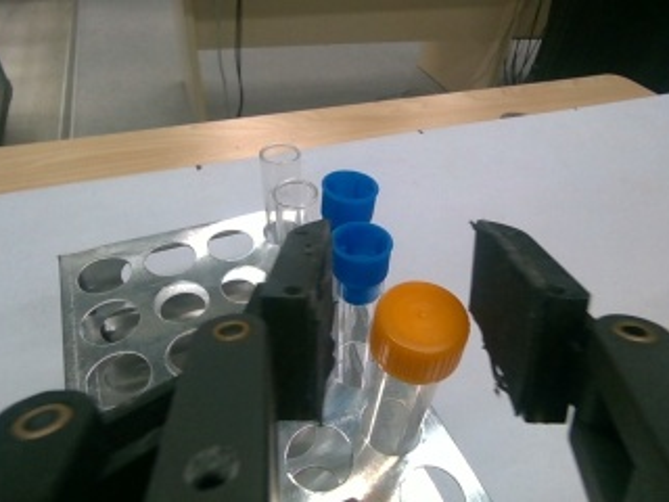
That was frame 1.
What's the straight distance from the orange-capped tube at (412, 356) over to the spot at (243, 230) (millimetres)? 118 millimetres
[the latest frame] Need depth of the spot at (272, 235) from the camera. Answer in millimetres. 188 millimetres
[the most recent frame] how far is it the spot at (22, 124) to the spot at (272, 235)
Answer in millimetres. 1878 millimetres
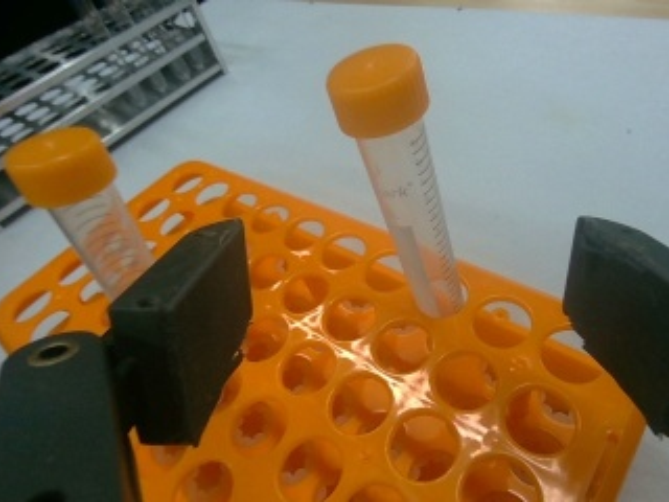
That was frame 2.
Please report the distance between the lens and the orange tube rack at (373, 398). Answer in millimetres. 136 millimetres
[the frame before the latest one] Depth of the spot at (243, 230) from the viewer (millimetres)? 193 millimetres
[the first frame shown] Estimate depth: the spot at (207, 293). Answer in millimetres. 168 millimetres
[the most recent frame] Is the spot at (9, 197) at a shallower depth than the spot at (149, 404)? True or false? False
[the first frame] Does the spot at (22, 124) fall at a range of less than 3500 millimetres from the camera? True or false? True
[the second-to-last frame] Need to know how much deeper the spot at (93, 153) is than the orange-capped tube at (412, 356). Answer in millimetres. 297 millimetres
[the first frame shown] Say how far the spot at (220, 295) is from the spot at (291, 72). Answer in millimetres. 2139 millimetres
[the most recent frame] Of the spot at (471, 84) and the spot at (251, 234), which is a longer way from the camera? The spot at (471, 84)
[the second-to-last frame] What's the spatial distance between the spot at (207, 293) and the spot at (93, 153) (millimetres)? 290 millimetres
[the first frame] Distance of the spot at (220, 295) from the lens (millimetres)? 168 millimetres
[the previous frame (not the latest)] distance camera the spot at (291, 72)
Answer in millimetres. 2123 millimetres
